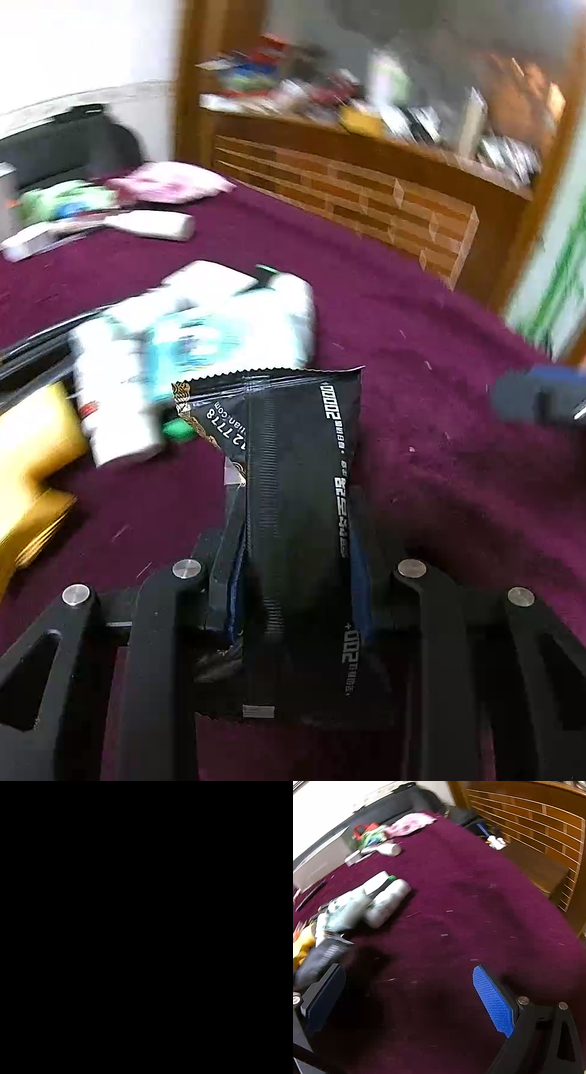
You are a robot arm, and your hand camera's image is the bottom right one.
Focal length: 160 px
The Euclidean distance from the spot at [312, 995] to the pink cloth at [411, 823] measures five hundred thirteen millimetres.
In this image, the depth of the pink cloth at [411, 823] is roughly four hundred twenty-six millimetres.
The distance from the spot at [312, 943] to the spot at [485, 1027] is three hundred four millimetres.
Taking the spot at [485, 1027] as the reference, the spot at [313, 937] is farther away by one hundred eight millimetres.
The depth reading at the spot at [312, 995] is sixty-two millimetres.
